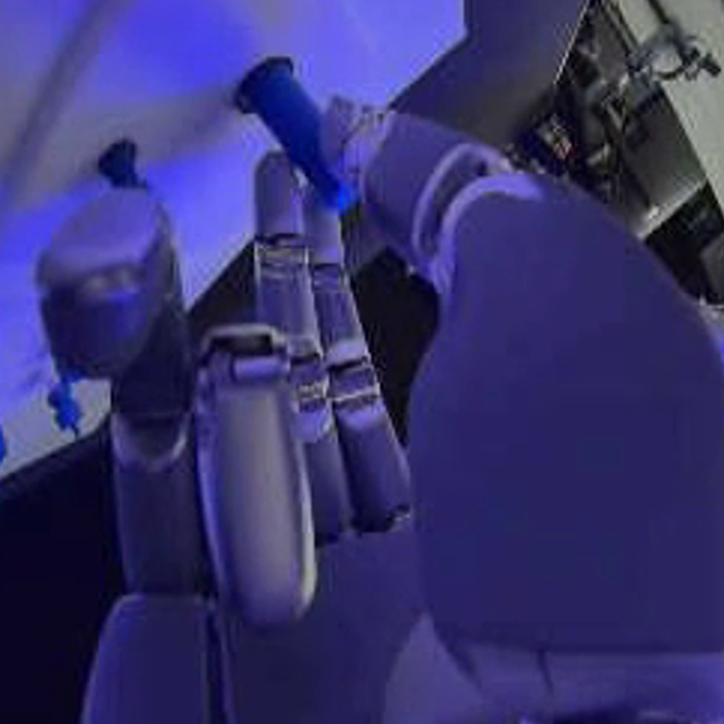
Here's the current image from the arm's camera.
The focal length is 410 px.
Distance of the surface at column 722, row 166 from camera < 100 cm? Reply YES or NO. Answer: NO
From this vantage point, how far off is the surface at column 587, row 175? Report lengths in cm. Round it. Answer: 46
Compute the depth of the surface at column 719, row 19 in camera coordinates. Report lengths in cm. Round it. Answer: 139
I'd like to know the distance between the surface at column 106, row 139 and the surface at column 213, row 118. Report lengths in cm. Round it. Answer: 4
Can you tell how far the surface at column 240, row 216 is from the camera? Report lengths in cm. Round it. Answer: 20
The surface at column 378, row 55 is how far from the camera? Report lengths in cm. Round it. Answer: 15
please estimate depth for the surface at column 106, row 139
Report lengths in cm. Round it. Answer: 9
